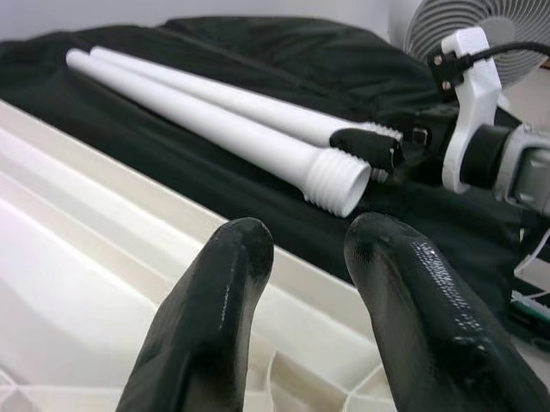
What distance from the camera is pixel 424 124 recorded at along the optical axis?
0.948 feet

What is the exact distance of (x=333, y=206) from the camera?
30.7 cm

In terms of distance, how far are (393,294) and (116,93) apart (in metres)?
0.48

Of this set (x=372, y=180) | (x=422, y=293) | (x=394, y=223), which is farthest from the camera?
(x=372, y=180)

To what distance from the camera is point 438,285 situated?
0.06m

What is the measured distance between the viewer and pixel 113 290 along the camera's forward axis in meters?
0.25

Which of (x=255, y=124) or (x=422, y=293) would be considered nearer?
(x=422, y=293)

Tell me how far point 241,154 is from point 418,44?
1.356 feet

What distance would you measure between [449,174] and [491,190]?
1.37 inches

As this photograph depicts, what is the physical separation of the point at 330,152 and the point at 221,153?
12.7 cm

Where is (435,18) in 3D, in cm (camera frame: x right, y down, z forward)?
(24.8, -29.6, 55.3)

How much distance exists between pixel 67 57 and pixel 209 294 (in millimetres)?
591

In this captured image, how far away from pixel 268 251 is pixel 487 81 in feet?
0.86

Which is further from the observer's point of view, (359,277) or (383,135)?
(383,135)

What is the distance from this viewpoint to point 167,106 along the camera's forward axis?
1.355 ft

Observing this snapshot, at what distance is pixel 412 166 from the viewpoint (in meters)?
0.30

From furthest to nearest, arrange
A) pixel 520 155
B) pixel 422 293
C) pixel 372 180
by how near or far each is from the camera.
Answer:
1. pixel 372 180
2. pixel 520 155
3. pixel 422 293

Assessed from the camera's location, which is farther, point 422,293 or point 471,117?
point 471,117

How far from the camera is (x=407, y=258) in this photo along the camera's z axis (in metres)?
0.07

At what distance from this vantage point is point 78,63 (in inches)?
19.53

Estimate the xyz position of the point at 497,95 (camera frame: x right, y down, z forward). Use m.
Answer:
(0.172, -0.086, 0.275)

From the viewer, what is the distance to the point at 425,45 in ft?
1.91

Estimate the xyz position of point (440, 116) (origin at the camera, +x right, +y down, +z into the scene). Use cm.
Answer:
(13.0, -7.1, 28.0)
